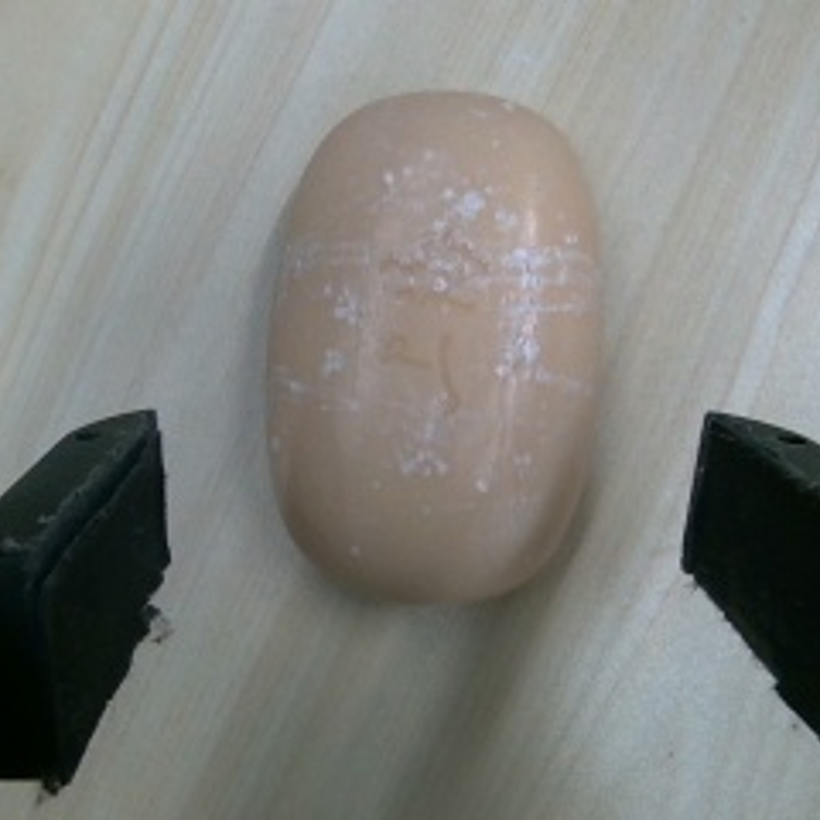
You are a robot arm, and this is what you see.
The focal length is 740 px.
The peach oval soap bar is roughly six centimetres across.
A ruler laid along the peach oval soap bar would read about nine centimetres.
